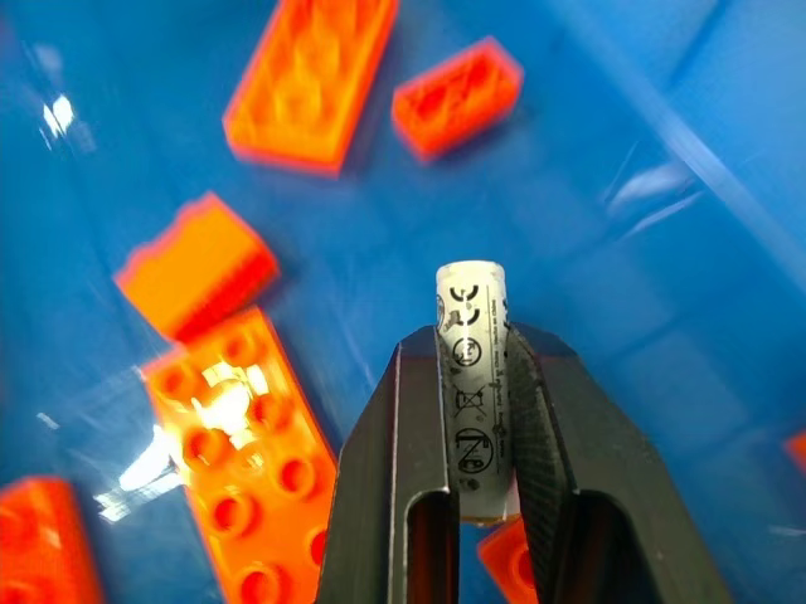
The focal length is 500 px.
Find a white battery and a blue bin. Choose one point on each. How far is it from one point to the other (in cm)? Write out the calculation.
White battery: at (471, 288), depth ~ 9.6 cm
Blue bin: at (686, 327), depth ~ 11.7 cm
Offset across the image ~ 5.5 cm
Depth offset = 11.7 - 9.6 = 2.1 cm
Total distance = sqrt(offset across the image**2 + depth offset**2) = sqrt(5.5**2 + 2.1**2) = 5.9 cm
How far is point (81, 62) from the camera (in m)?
0.158
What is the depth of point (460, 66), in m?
0.135
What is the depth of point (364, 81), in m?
0.139
